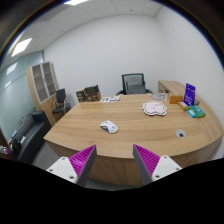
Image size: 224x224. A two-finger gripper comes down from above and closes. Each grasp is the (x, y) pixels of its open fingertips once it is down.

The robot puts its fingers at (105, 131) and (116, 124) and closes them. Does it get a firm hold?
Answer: Yes

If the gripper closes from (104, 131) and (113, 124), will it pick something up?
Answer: Yes

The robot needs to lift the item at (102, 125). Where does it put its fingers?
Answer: [[105, 132], [116, 124]]

